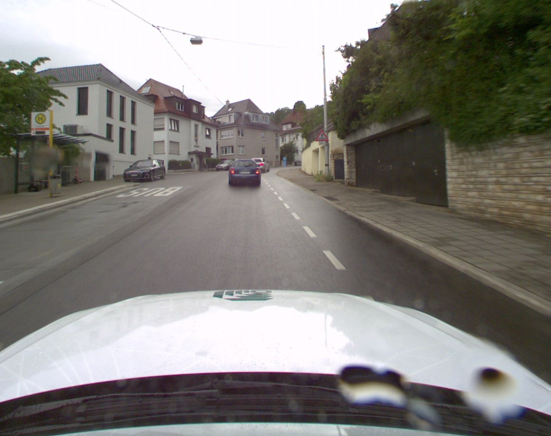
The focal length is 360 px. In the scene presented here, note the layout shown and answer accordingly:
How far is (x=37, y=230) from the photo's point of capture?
304 inches

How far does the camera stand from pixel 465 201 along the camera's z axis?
9.11m

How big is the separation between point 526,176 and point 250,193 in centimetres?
964

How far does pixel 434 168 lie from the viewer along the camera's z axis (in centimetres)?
1115

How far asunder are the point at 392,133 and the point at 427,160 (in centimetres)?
284

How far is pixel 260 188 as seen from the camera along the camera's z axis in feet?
57.5

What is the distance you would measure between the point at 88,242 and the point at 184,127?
44.0m

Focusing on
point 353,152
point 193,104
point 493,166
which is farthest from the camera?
point 193,104

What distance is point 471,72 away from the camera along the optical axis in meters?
8.37

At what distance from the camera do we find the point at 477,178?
8561 mm

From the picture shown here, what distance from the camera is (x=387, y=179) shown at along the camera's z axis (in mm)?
14817

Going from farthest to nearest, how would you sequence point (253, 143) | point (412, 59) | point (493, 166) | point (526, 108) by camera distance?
point (253, 143) > point (412, 59) > point (493, 166) > point (526, 108)

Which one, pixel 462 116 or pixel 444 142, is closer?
pixel 462 116

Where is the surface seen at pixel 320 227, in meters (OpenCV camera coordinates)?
(0.90, 0.15, 7.90)

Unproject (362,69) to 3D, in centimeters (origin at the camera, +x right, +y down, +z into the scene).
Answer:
(327, -558, 1328)

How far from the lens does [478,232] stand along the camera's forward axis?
6955 mm

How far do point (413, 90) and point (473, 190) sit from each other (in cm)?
289

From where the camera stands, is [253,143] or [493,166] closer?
[493,166]

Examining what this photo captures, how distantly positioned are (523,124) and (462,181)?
245 centimetres

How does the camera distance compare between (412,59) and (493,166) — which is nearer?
(493,166)

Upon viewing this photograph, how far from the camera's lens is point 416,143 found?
40.1 ft

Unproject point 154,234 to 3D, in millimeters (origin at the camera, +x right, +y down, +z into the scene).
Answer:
(-2430, 313, 7044)

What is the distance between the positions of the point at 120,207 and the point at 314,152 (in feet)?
63.9
